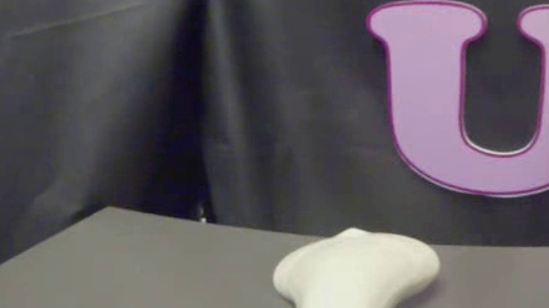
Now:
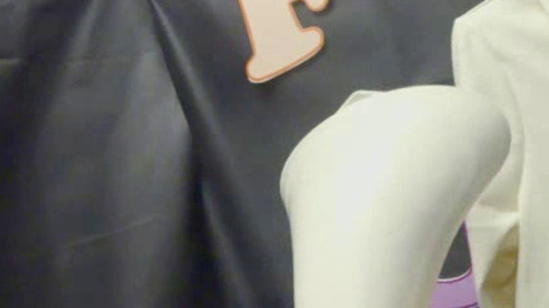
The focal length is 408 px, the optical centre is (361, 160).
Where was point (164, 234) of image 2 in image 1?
[145, 36]
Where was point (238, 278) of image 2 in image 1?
[225, 108]
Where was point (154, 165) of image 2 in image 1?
out of view
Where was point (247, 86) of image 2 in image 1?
out of view
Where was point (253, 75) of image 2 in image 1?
out of view
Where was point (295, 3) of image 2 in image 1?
out of view
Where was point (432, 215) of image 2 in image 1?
moved
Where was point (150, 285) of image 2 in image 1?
[109, 103]
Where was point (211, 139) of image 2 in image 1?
out of view
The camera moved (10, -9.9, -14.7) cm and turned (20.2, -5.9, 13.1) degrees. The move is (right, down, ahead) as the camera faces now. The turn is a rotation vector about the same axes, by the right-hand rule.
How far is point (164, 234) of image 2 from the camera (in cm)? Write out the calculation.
In image 1: (145, 36)
Lens distortion: too large to triangulate
Estimated depth ≈ 63.7 cm
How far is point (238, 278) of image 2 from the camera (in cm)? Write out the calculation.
In image 1: (225, 108)
Lens distortion: too large to triangulate
Estimated depth ≈ 69.1 cm
